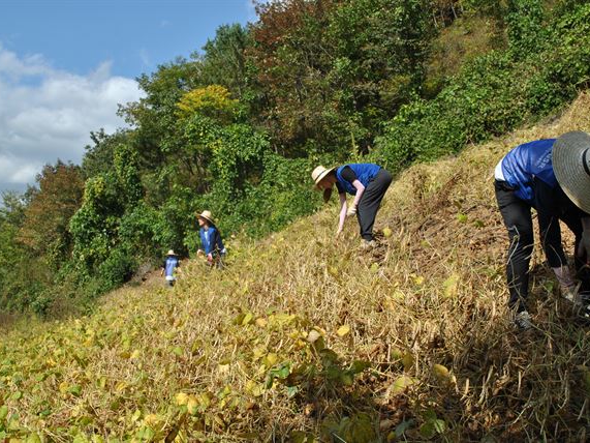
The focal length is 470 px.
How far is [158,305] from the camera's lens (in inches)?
201

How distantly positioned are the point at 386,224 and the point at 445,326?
9.27ft

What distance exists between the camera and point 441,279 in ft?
11.0

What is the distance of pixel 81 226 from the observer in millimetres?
21540

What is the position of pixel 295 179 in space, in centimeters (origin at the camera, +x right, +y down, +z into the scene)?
(0, -138, 1539)

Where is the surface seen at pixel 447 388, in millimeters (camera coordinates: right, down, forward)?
(812, 886, 2464)

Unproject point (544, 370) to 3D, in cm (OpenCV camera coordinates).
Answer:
(130, 77, 241)

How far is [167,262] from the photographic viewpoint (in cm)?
1002

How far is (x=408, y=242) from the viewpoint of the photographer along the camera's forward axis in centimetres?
440

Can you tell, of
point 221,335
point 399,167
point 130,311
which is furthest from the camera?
point 399,167

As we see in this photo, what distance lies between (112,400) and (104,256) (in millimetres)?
19823

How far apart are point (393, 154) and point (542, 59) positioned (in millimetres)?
3732

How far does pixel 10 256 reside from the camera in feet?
100

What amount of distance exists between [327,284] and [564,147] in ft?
6.41

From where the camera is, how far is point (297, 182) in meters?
15.1

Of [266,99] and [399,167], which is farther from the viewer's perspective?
[266,99]

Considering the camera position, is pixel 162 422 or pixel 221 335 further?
pixel 221 335

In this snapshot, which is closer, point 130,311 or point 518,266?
point 518,266

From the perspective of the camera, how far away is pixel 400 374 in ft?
9.00

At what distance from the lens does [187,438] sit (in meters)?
2.49

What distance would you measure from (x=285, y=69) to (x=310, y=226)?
13495 mm

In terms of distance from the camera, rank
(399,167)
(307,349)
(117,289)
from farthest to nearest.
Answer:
1. (117,289)
2. (399,167)
3. (307,349)

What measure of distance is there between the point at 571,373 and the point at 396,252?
1.96 m
